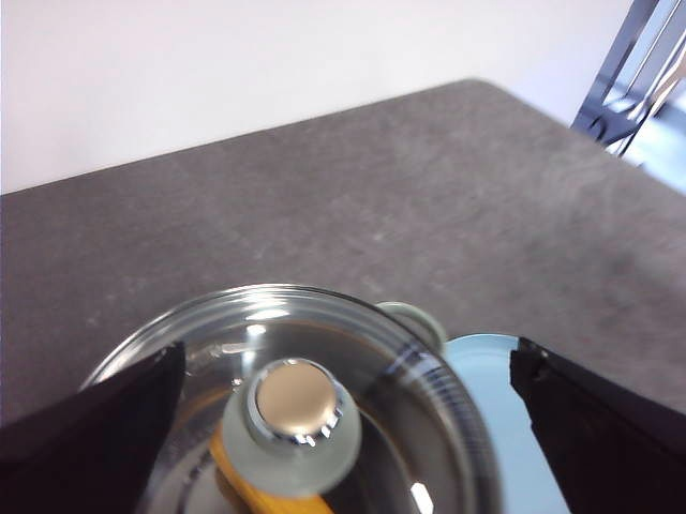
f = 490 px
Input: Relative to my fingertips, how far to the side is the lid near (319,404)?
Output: 0.015 metres to the left
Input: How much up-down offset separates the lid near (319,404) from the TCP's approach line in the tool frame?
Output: 0.079 metres down
